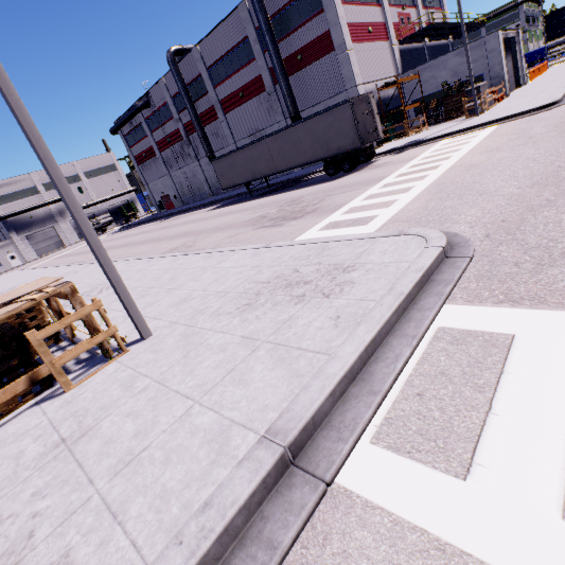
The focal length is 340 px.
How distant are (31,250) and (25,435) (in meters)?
75.5

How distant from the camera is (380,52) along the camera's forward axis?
28.1 m

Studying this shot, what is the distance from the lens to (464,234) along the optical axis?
6.50m

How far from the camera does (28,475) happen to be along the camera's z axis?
4.24m

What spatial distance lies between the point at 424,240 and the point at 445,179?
230 inches

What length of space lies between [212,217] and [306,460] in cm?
2298

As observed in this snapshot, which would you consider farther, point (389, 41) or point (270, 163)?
point (389, 41)

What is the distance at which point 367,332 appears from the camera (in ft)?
14.0

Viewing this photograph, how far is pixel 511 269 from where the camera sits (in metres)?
4.86

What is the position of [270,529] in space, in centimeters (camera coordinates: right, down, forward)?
(-9, 192, 277)

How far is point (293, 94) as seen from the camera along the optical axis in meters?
28.0

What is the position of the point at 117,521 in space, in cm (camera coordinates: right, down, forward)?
(-146, 209, 315)

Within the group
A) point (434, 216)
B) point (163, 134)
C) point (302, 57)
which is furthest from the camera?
point (163, 134)

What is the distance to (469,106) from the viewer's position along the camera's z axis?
2224 cm

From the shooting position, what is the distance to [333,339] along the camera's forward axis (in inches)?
175

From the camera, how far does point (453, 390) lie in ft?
11.1

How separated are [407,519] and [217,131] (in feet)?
135

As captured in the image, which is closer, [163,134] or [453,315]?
[453,315]

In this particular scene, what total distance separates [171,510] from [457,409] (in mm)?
2682

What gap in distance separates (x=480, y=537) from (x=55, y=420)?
5502 mm

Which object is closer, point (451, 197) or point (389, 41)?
point (451, 197)

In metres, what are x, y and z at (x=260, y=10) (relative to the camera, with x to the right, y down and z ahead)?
(-1.76, -21.54, 25.61)

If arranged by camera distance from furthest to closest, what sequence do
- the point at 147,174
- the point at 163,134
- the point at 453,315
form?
1. the point at 147,174
2. the point at 163,134
3. the point at 453,315
